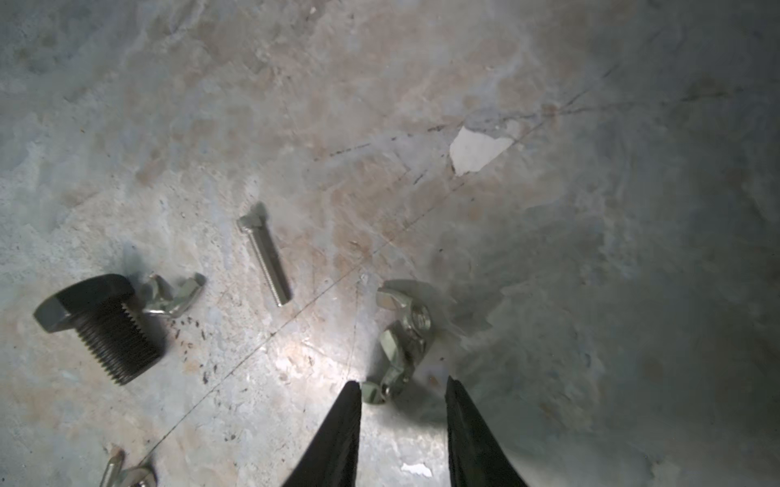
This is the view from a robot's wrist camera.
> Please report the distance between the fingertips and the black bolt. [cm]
roughly 12.4 cm
